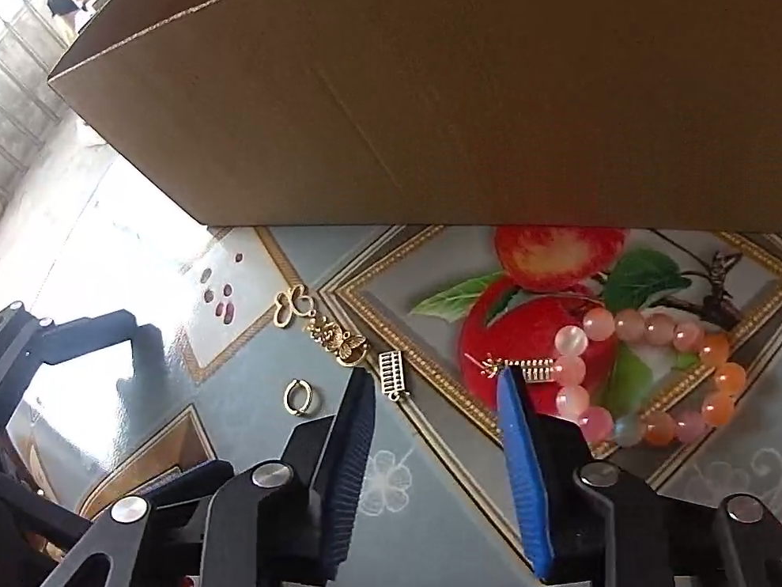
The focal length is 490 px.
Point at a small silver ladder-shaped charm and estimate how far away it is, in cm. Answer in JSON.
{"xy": [393, 375], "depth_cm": 16.4}
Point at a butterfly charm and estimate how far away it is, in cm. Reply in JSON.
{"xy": [352, 350], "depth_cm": 17.2}
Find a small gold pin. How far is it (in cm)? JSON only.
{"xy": [540, 370], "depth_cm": 14.9}
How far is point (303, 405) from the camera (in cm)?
16.9
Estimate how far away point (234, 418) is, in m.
0.17
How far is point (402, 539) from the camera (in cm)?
13.6
